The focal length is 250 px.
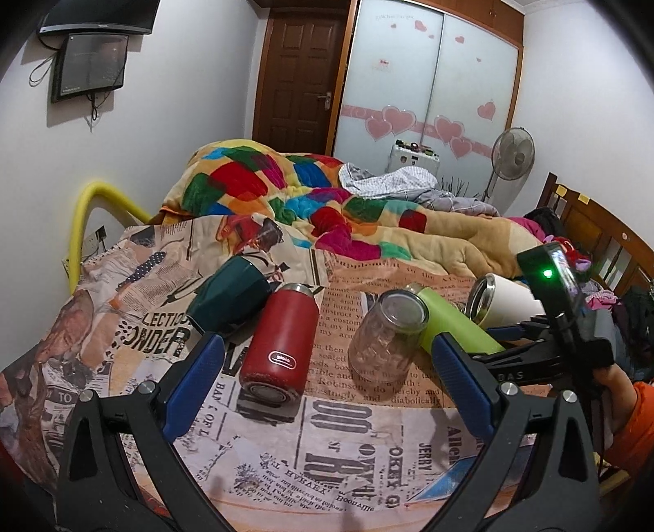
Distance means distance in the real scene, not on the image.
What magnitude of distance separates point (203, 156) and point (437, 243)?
78.8cm

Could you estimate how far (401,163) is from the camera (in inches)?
64.64

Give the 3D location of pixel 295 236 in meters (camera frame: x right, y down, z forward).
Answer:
(-0.081, -0.072, 0.646)

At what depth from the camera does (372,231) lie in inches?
26.99

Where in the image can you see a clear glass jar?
(388, 332)

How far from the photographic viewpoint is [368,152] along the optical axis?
6.325 feet

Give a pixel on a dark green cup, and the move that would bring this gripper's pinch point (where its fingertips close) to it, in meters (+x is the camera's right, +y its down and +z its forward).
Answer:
[229,299], offset (-0.100, 0.001, 0.112)

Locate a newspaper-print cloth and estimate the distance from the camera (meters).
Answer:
[339, 458], 0.174 meters

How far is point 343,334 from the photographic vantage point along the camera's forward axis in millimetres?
291

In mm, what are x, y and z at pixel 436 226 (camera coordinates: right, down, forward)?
(327, -112, 696)

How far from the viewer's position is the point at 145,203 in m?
1.19

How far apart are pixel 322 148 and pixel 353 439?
2700 mm

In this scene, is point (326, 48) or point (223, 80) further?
point (326, 48)

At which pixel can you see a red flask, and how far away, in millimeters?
[282, 340], 212 millimeters

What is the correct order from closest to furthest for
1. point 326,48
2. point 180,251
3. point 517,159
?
point 180,251 < point 517,159 < point 326,48

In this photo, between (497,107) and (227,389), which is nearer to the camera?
(227,389)

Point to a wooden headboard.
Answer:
(605, 242)

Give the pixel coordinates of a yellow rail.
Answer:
(82, 209)

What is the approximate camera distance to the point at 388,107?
1.70 m

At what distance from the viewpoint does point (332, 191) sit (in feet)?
2.70

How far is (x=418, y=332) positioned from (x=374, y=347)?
43mm

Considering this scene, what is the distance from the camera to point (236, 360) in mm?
245

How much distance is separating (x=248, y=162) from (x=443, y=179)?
1796 mm
